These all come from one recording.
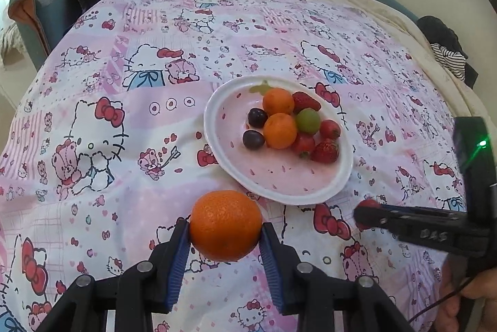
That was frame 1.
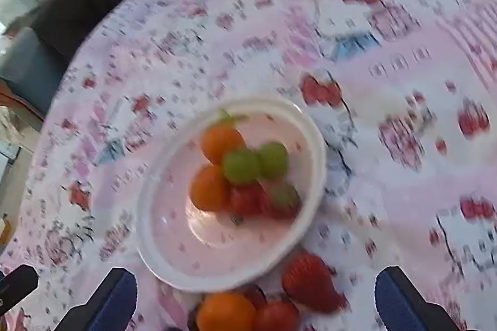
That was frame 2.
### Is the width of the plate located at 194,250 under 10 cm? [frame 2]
nope

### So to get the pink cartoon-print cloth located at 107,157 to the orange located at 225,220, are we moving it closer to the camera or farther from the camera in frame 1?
closer

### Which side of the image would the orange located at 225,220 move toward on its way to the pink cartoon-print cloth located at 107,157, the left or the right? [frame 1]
left

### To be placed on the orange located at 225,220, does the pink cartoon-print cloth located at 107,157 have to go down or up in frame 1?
down

